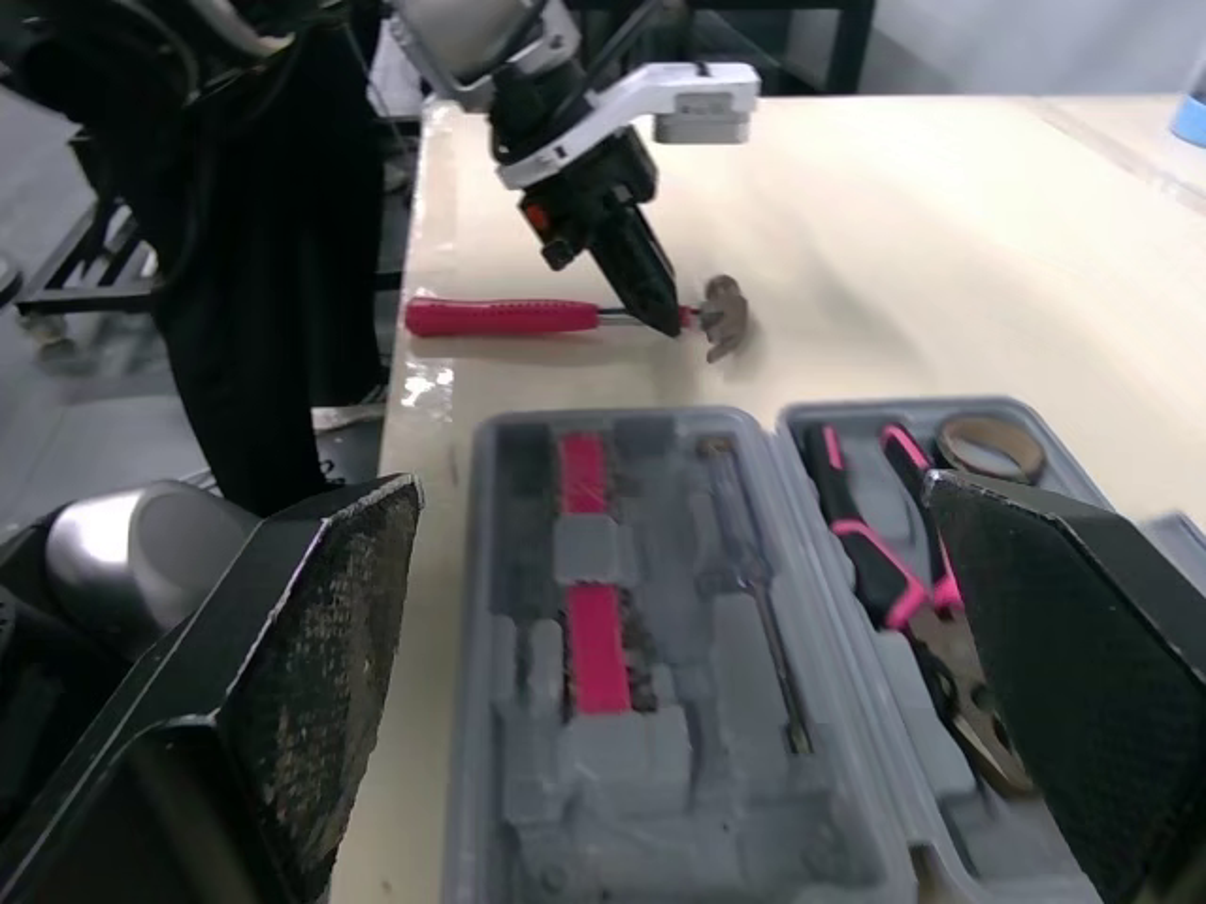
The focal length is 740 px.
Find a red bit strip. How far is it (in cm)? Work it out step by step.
Location: (592, 603)
Endpoints: (572, 651), (620, 646)
Apparent span = sqrt((620 - 572)^2 + (651 - 646)^2) = 48 px
Real span: about 1.5 cm
Distance = focal length * real span / apparent span = 740 * 1.5 / 48 = 23.1 cm
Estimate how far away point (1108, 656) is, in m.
0.065
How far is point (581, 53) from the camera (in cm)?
32.1
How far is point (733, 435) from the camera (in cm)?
30.4
